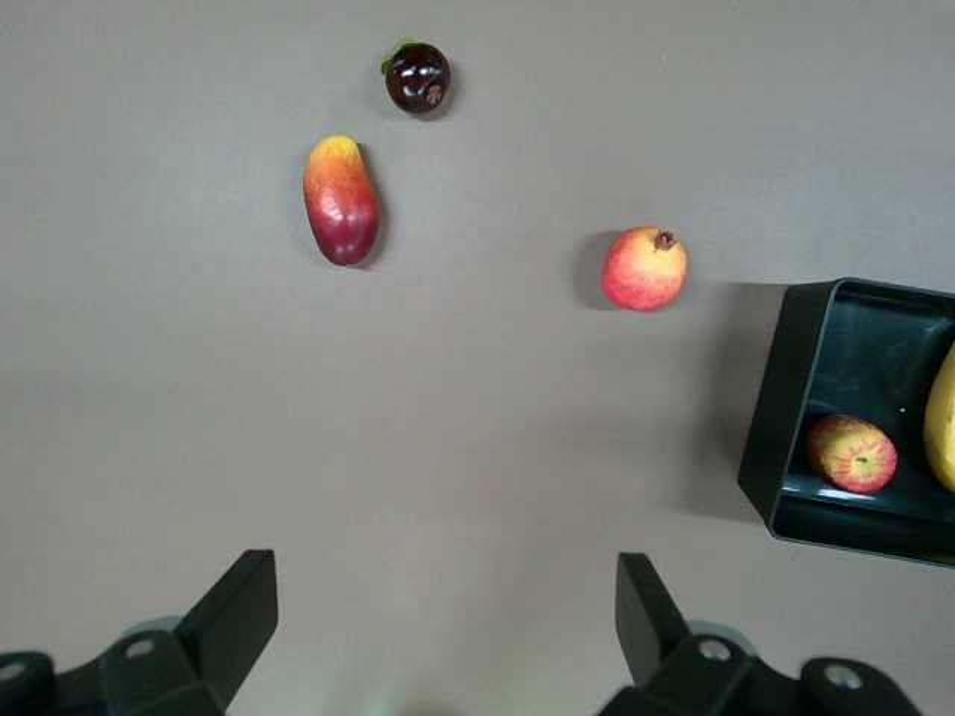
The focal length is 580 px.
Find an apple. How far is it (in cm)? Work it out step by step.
Location: (645, 264)
Edge pixels: (638, 310), (651, 225)
Size in pixels = √((651 − 638)² + (310 − 225)²) = 86 px
Actual size ≈ 7.8 cm
Depth = focal length × actual size / size in pixels = 580 × 7.8 / 86 = 52.6 cm
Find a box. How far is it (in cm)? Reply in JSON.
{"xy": [860, 346], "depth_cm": 59.3}
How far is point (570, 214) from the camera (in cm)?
58.1
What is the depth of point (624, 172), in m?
0.571
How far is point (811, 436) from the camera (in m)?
0.585
